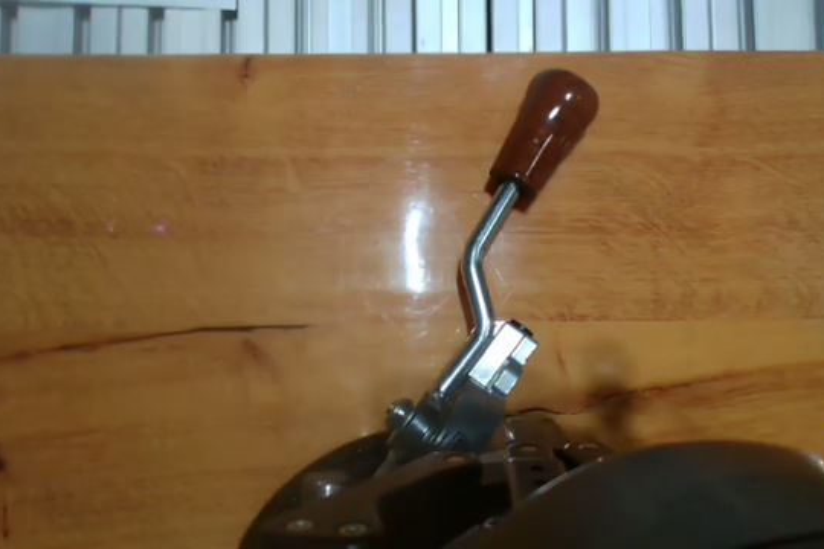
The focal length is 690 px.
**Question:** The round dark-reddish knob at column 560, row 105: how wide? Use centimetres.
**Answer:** roughly 3.5 cm

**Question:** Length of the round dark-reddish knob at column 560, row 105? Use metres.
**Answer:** Probably 0.066 m.

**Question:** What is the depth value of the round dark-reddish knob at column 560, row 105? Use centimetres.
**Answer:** Estimated at 37.6 cm.

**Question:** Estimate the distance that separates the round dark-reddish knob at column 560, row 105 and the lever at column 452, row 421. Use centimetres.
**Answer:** Just about 18.1 cm.

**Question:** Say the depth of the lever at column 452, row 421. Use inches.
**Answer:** I'd say 12.7 in.

